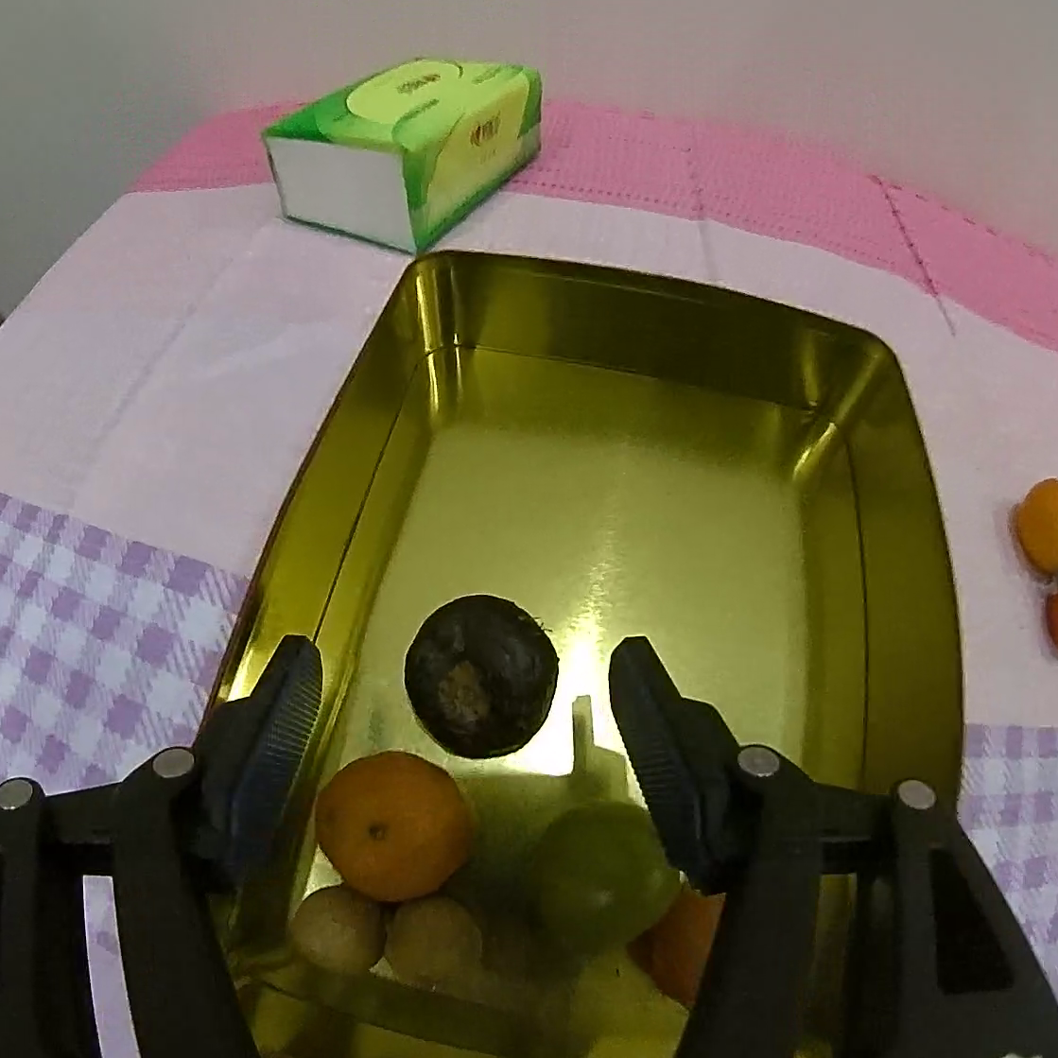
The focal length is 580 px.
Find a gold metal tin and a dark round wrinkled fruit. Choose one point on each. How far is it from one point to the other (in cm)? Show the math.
Gold metal tin: pixel (933, 556), depth: about 12.4 cm
Dark round wrinkled fruit: pixel (481, 674), depth: about 13.4 cm
Gap across the image: about 13.0 cm
Depth gap = 13.4 - 12.4 = 1.0 cm
Straight-line distance = sqrt(gap across the image^2 + depth gap^2) = sqrt(13.0^2 + 1.0^2) = 13.0 cm
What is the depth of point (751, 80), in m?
0.30
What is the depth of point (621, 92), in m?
0.34
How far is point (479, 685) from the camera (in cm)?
13.5
